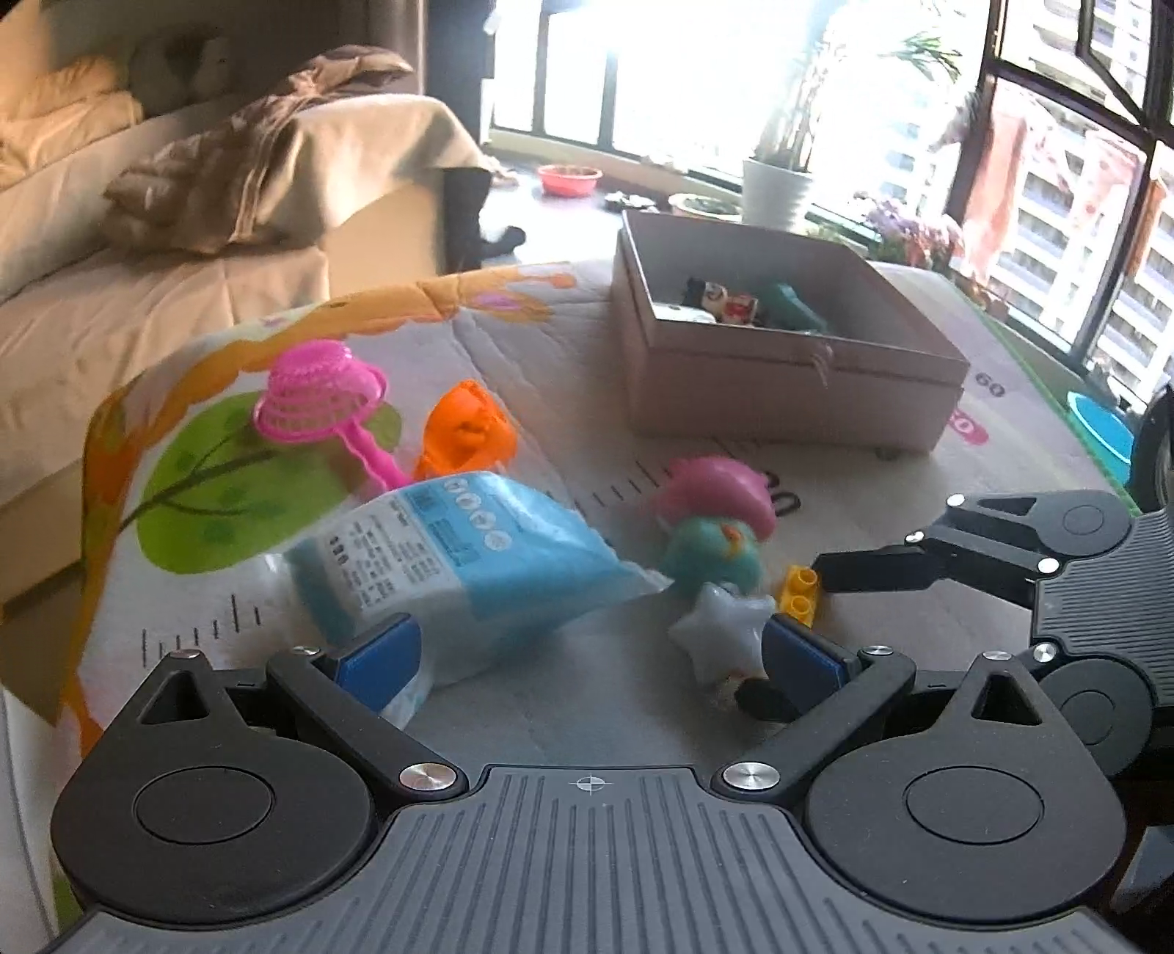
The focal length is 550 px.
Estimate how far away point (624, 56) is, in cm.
237.6
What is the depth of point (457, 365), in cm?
32.8
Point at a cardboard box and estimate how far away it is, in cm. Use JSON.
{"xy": [793, 366], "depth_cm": 25.8}
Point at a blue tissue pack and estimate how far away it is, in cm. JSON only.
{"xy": [469, 557], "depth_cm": 16.5}
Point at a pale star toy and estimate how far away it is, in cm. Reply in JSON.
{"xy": [715, 630], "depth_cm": 18.4}
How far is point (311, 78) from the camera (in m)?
0.694
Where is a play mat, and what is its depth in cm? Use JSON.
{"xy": [513, 330], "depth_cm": 36.1}
